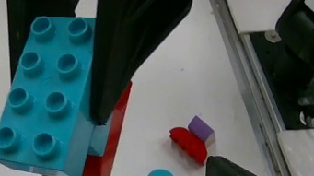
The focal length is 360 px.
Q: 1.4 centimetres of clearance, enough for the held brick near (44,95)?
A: no
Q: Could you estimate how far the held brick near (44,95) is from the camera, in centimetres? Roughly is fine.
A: 14 centimetres
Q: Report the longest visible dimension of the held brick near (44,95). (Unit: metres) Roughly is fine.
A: 0.06 metres
